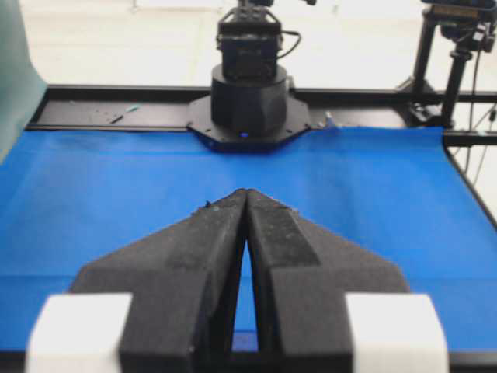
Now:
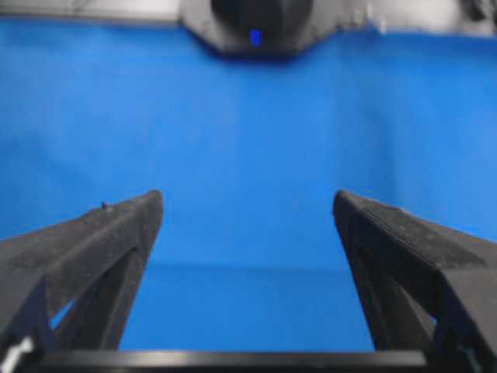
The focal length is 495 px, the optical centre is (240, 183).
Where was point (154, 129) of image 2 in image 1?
[168, 194]
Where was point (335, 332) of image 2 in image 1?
hidden
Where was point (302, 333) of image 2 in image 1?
hidden
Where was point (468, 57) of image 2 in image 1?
[407, 146]
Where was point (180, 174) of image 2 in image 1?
hidden
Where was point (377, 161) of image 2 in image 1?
[339, 209]
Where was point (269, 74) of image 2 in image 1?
[256, 160]
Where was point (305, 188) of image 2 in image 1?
hidden
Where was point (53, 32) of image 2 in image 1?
[93, 138]
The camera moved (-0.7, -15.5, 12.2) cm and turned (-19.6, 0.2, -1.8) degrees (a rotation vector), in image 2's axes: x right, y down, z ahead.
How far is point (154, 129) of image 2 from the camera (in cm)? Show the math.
In image 1: (168, 194)
Lens distortion: small
Corrected for the turn = (168, 194) rotated by (19.6, -0.2, 1.8) degrees = (165, 17)
Parallax in y = 17 − 129 = -112 px
Pixels from centre = 17 − 183 = -166 px
Depth = (focal length × move down − pixels from centre × move ahead) / parallax = (495 × (-15.5) − (-166) × 12.2) / (-112) = (-7672.5 − (-2025.2)) / (-112) = -5647.3 / (-112) = 50.4 cm
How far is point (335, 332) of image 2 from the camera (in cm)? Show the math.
In image 1: hidden, so can't triangulate
Depth by eye ≈ 38.2 cm
